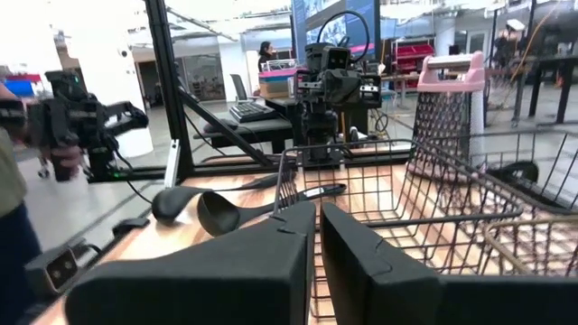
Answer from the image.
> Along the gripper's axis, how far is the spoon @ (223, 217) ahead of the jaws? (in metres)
0.344
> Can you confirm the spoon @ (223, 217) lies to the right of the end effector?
No
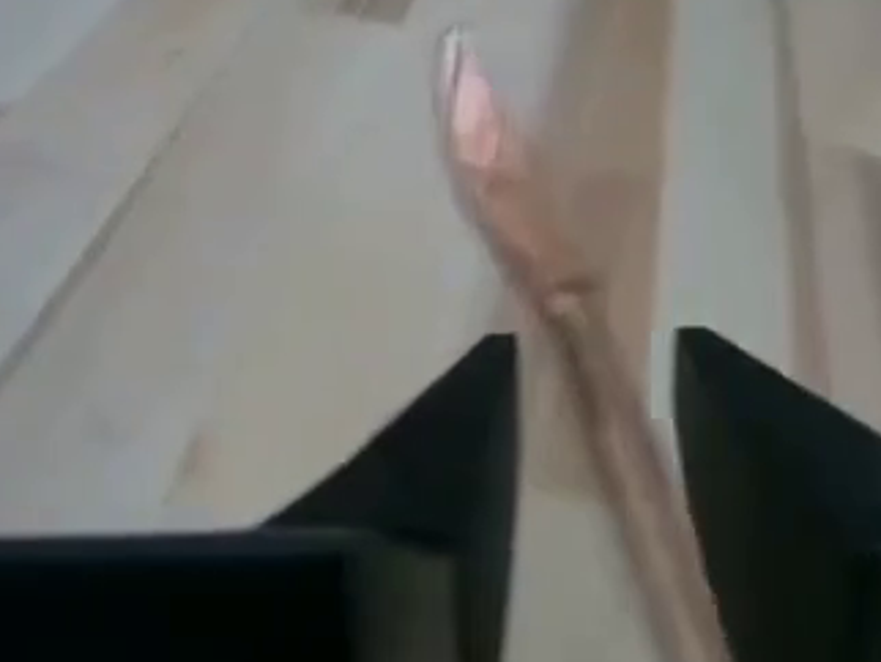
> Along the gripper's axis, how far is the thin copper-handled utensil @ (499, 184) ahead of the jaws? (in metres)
0.137
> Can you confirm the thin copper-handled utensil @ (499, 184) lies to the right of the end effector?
No
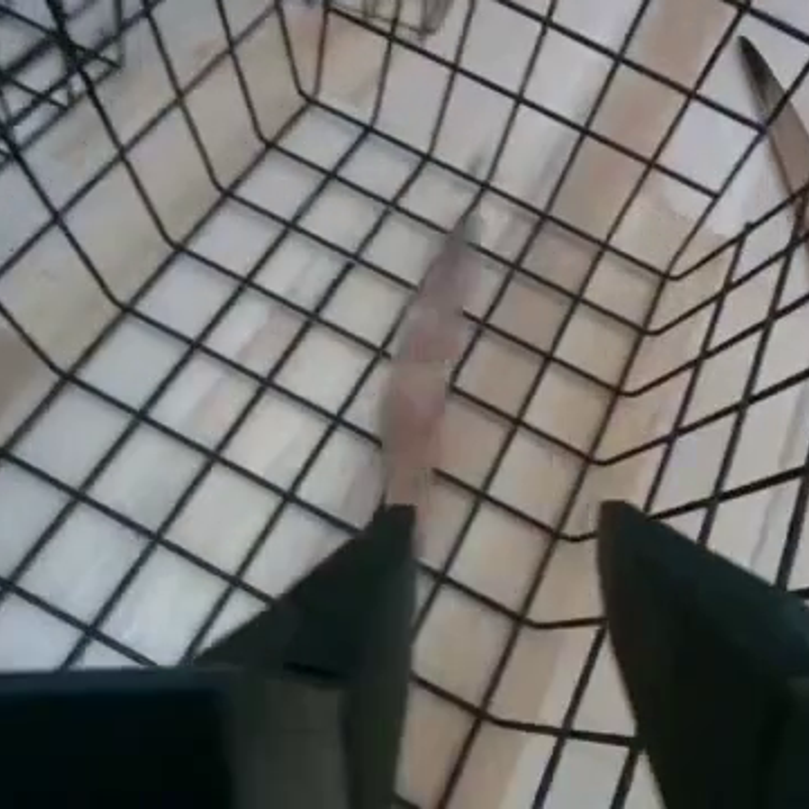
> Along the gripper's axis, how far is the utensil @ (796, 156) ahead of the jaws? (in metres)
0.243
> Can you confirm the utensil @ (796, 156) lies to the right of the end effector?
Yes
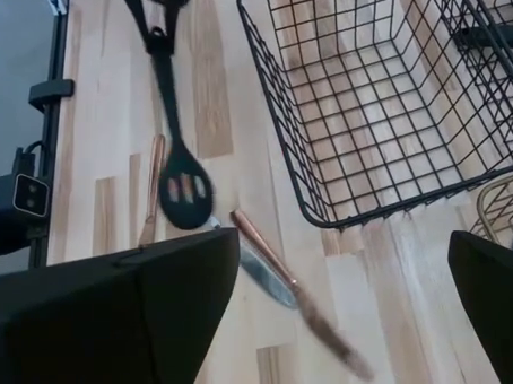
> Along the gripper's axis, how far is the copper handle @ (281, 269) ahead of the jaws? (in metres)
0.248
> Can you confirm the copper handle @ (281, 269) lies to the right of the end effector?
No
